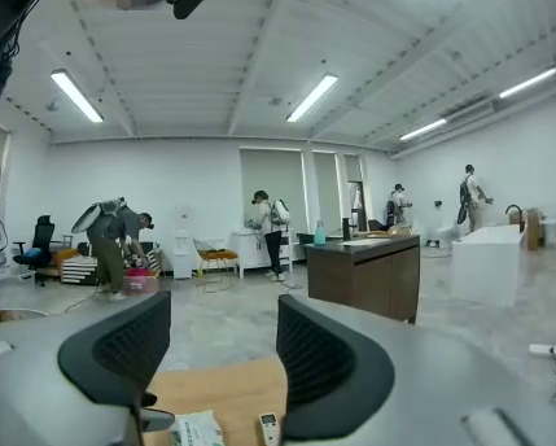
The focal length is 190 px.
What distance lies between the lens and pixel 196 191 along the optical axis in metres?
3.302

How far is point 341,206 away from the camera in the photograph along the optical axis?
4.750 m

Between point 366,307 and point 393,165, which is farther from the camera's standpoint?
point 393,165

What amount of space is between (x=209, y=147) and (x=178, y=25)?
2.388 meters

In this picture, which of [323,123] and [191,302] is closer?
[191,302]

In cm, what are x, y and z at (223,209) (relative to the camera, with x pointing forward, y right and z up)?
(351.4, -99.7, 24.5)

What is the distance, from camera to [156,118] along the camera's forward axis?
261.8 cm

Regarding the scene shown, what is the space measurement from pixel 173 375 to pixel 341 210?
4693 millimetres

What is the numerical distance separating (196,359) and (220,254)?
1.529 m

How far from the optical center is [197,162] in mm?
3325

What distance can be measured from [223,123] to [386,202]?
448.7 cm

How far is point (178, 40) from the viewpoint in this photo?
1.303 m

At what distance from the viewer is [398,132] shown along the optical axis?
13.915 ft

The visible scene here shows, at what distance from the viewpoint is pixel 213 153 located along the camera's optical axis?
346.3 cm

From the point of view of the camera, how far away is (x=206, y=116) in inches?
115.45

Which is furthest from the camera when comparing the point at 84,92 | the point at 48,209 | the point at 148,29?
the point at 48,209

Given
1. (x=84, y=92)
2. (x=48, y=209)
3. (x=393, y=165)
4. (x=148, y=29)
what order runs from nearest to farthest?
(x=148, y=29), (x=84, y=92), (x=48, y=209), (x=393, y=165)

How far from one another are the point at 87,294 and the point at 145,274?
0.862 meters

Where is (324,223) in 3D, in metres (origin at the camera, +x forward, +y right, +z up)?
(4.524, 1.053, -0.022)

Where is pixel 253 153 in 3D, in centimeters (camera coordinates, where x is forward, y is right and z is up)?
(386.3, -47.1, 143.0)

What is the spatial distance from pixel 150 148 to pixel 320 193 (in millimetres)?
3725

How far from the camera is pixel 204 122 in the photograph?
122.62 inches

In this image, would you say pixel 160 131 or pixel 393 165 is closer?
pixel 160 131
